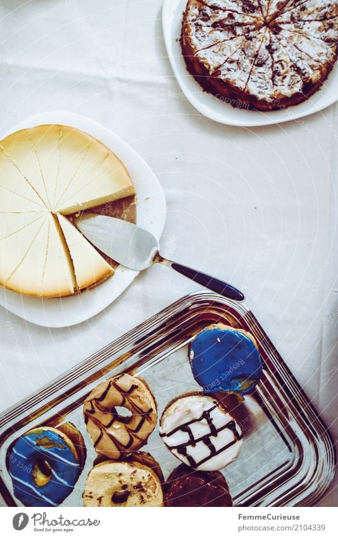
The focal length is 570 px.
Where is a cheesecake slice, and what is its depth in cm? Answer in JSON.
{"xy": [83, 256], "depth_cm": 70.6}
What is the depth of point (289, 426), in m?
0.717
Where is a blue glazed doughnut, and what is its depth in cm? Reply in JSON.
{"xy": [43, 467], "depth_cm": 70.0}
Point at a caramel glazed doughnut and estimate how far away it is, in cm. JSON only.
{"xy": [117, 424], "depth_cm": 69.9}
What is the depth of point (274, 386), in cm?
71.9
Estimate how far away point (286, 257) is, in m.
0.737
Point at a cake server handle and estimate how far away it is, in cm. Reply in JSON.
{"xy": [206, 281], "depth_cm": 73.4}
